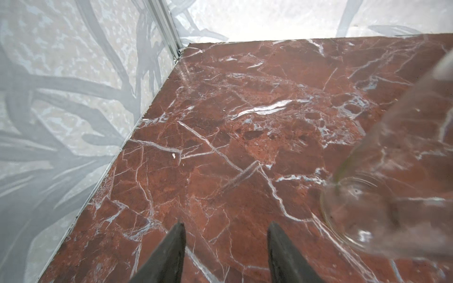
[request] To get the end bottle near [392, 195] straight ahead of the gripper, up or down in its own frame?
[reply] Down.
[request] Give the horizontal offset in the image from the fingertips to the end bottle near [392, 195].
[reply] 17.2 cm to the right.
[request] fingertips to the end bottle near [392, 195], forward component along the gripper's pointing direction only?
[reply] Approx. 5.9 cm.
